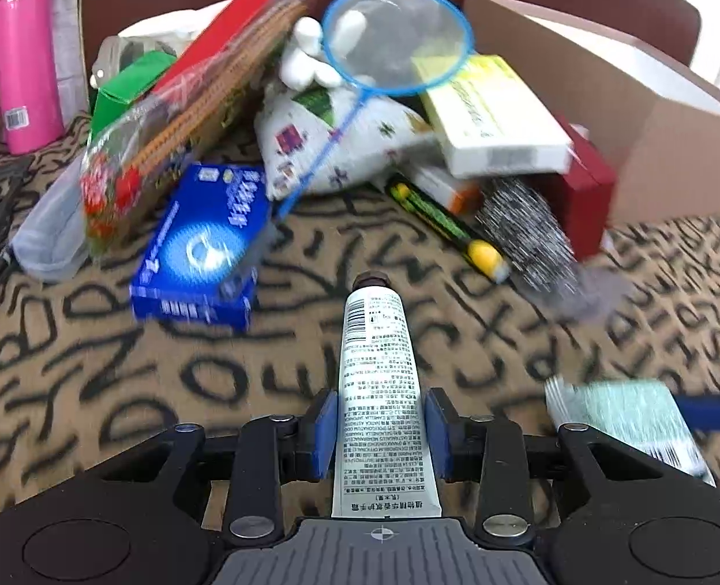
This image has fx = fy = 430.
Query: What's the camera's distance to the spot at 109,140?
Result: around 15.6 centimeters
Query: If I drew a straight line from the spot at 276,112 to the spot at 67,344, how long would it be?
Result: around 18.5 centimeters
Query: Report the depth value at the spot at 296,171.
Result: around 23.2 centimeters
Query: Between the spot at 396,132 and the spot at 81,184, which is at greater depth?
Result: the spot at 396,132
